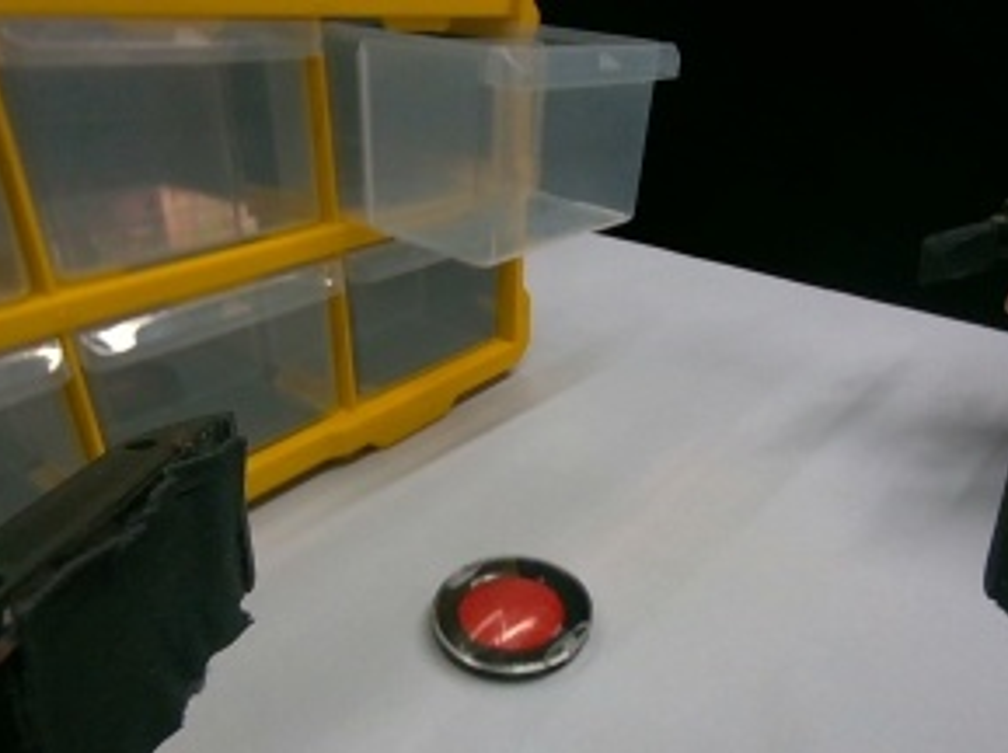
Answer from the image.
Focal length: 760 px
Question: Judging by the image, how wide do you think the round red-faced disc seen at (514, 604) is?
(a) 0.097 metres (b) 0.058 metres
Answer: b

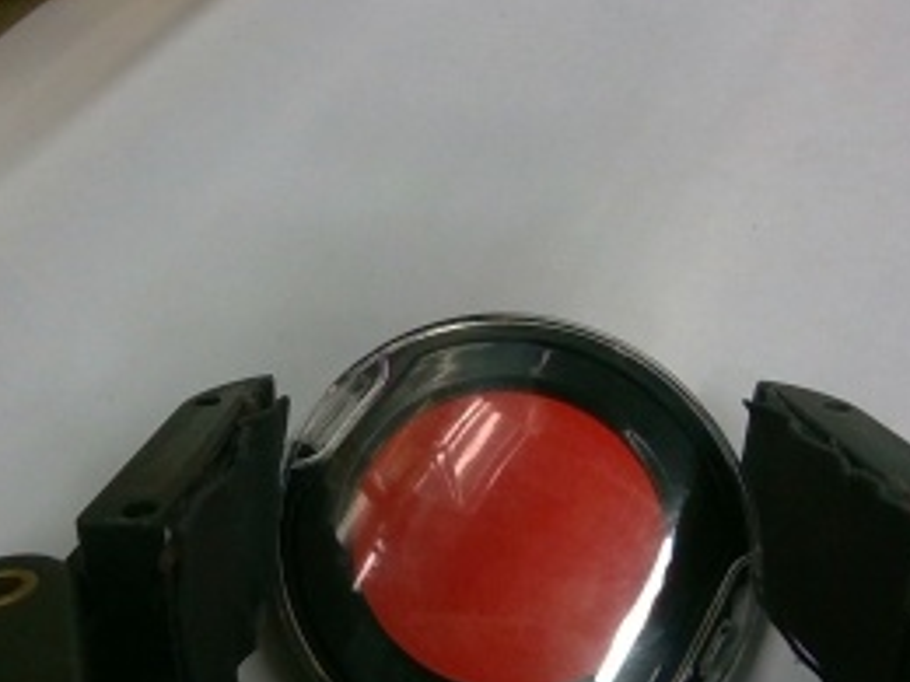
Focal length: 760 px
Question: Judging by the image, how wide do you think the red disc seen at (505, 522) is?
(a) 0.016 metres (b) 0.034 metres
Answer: b

